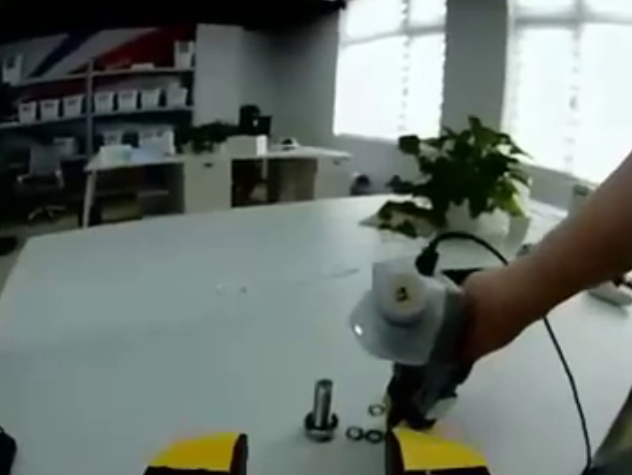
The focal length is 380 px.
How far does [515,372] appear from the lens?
17.88 inches

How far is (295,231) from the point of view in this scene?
1.027 m

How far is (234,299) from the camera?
0.632 m

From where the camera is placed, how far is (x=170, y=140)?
312.9 cm

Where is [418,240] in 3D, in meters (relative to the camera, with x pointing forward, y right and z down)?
(1.014, 0.282, 0.005)

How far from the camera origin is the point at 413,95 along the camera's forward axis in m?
3.428

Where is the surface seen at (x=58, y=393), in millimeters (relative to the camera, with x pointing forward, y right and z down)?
(353, -316, 183)

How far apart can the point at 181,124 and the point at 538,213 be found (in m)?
4.696

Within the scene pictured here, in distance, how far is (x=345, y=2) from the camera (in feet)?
13.486

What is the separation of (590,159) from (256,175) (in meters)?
3.264

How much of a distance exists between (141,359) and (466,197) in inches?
34.21

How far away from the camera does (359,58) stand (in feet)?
13.226

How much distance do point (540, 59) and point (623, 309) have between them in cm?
228.6

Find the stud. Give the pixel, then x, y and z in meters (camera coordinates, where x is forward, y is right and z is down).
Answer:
(324, 408), at (0.338, 0.008, 0.163)

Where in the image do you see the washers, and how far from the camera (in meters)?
(372, 434), 0.352 meters

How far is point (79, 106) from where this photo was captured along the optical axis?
417.8cm

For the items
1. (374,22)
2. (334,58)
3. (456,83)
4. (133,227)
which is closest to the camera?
(133,227)

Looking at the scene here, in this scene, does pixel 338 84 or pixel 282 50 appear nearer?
pixel 338 84

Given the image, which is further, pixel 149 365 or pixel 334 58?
pixel 334 58

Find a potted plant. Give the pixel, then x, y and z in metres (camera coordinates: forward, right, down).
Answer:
(474, 174), at (1.001, 0.447, -0.186)
